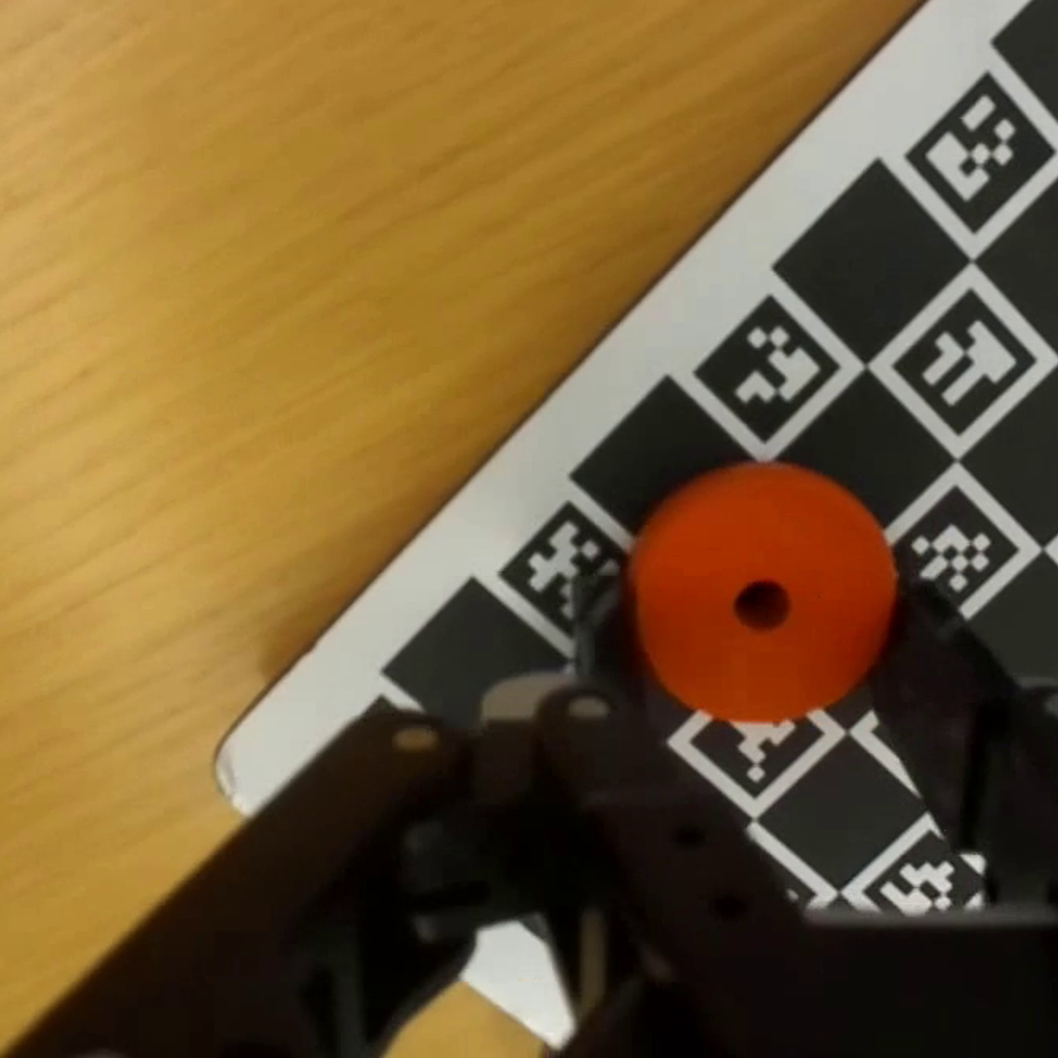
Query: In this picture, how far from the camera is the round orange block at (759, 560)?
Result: Approximately 6.3 inches.
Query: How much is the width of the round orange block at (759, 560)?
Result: Approximately 1.4 inches.
